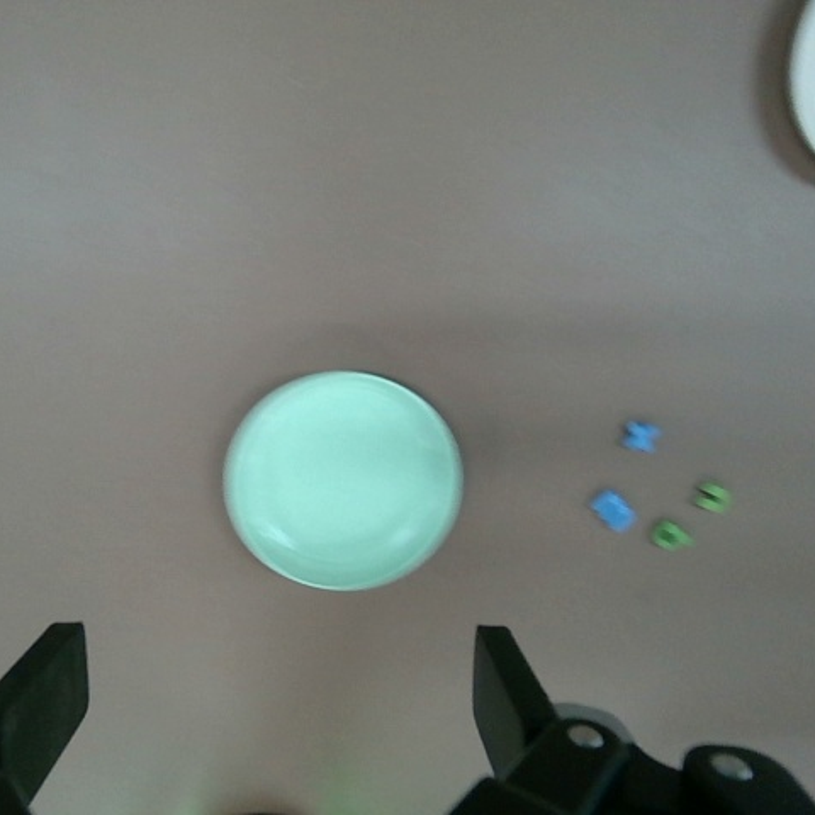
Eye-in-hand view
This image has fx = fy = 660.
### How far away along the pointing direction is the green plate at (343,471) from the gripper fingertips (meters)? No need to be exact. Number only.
0.43

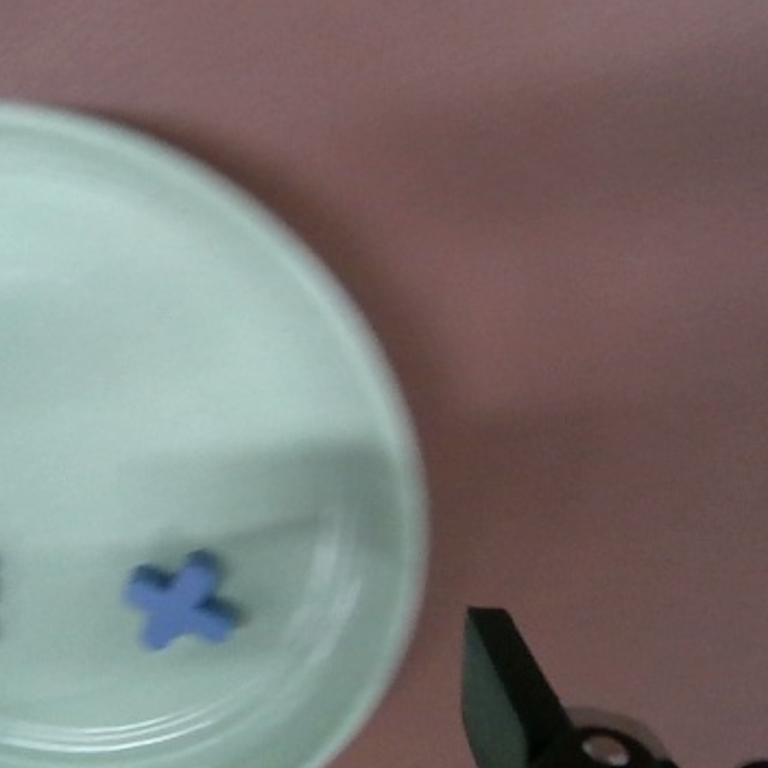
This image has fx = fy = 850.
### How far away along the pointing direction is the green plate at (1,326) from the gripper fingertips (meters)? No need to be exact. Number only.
0.06

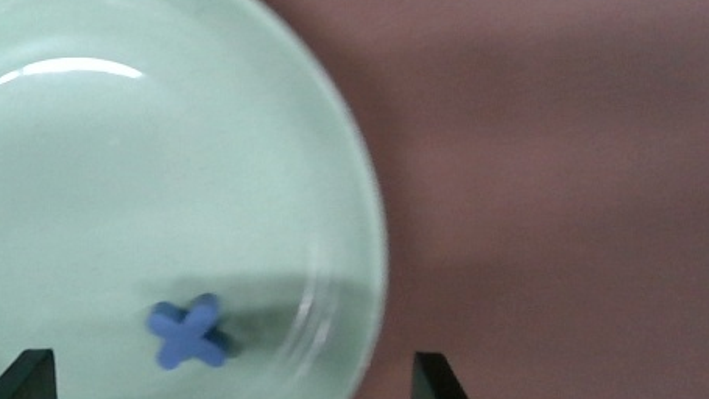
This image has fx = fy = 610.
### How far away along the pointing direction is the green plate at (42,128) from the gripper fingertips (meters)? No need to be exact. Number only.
0.04

